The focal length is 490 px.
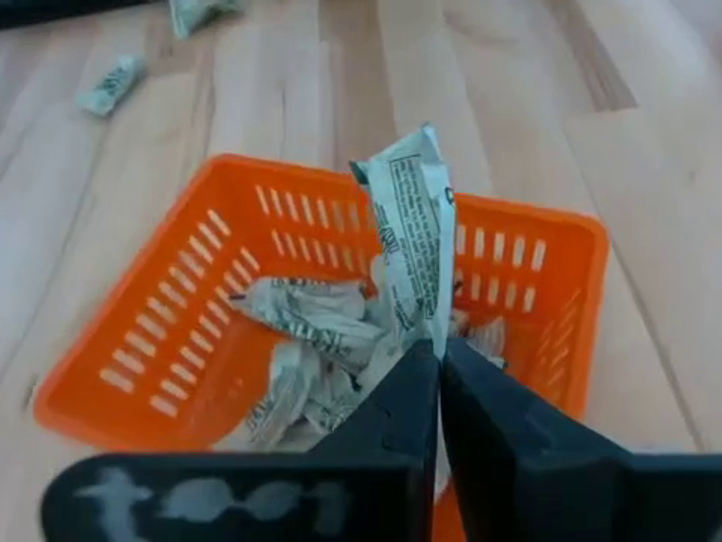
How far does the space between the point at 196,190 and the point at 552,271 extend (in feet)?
0.448

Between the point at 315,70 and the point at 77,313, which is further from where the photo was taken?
the point at 315,70

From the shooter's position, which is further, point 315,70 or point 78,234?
point 315,70

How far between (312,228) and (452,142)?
10.4cm

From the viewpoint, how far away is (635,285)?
0.196 metres

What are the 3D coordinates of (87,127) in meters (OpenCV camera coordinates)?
(-0.177, -0.093, 0.329)

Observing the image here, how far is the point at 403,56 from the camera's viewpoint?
12.29 inches

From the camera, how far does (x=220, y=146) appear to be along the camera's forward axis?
294mm

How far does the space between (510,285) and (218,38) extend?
298 millimetres

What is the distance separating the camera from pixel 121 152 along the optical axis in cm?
30.7

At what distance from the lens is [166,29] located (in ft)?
1.261

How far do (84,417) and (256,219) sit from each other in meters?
0.097

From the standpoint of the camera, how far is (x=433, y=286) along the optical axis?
11.4 centimetres

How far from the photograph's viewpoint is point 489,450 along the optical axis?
68mm

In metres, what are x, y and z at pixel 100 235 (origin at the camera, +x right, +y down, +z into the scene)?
(-0.139, -0.019, 0.271)

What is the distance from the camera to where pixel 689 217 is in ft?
0.685

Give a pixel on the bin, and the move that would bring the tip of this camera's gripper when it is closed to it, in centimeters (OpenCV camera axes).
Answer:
(319, 345), offset (-3.3, 0.7, 7.3)

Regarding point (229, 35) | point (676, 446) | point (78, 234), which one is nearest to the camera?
point (676, 446)
